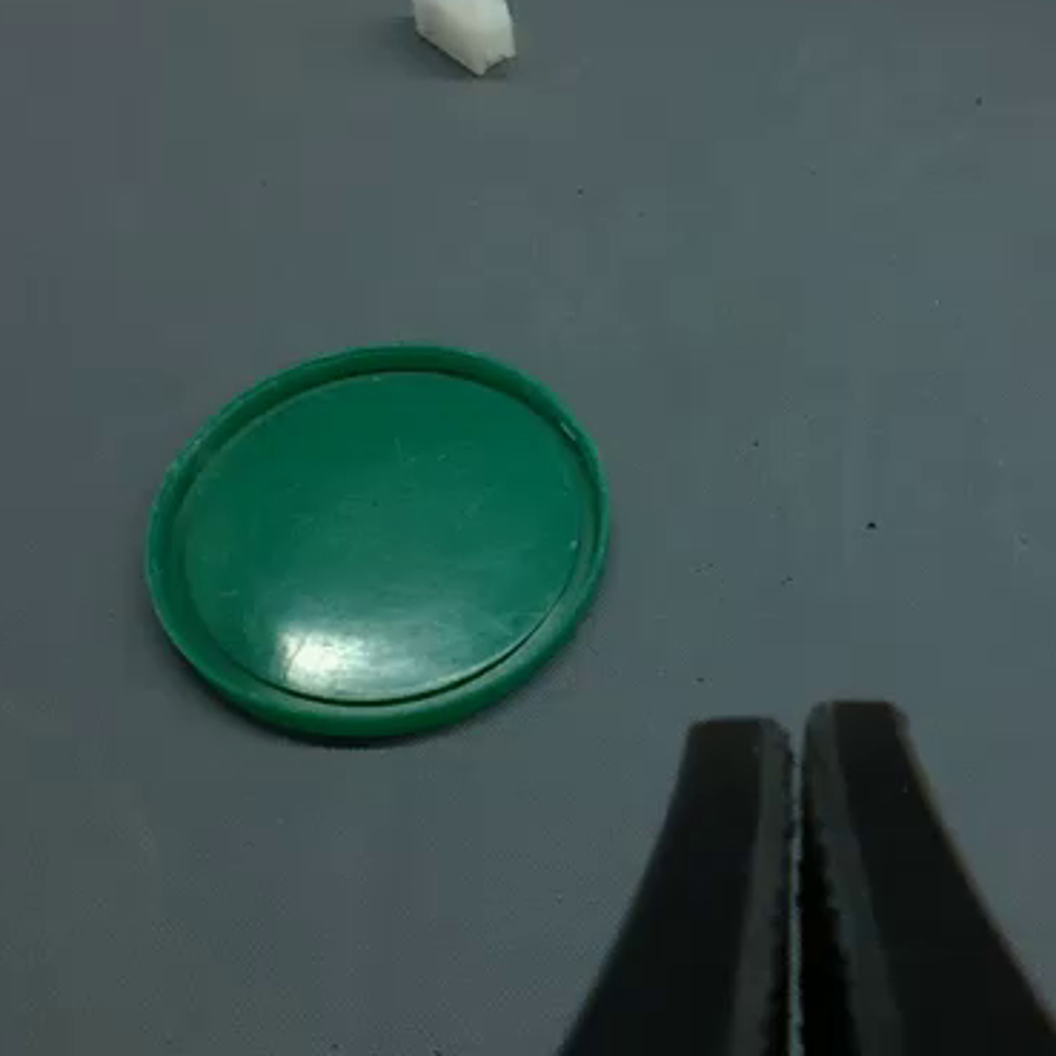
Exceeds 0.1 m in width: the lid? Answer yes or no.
No
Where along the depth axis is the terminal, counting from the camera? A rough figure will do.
Roughly 0.42 m.
